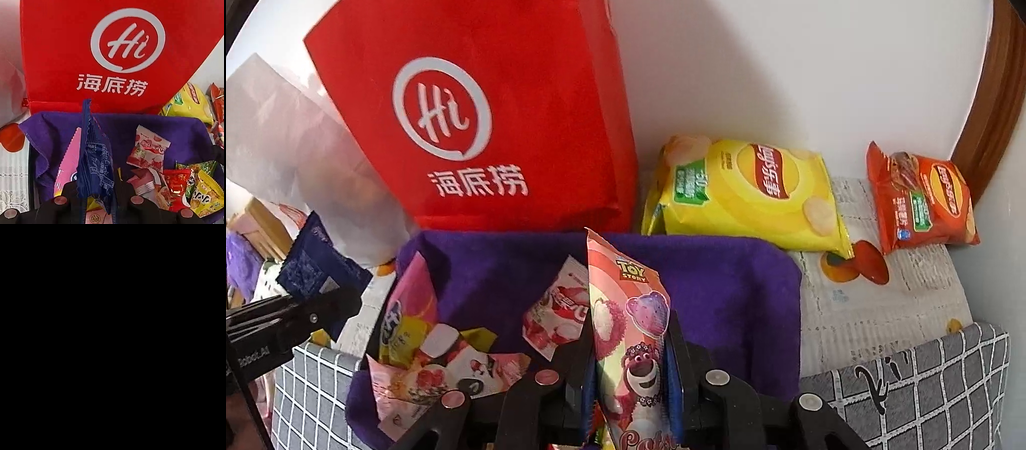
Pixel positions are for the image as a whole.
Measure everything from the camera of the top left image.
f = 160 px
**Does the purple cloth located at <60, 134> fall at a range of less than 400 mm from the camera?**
Yes.

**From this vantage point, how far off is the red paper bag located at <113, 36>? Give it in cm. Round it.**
Around 16 cm.

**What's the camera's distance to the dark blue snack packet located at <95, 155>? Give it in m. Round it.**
Close to 0.09 m.

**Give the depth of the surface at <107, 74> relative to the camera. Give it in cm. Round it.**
20 cm, roughly.

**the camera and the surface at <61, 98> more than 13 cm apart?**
Yes.

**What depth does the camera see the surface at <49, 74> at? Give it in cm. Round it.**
Around 18 cm.

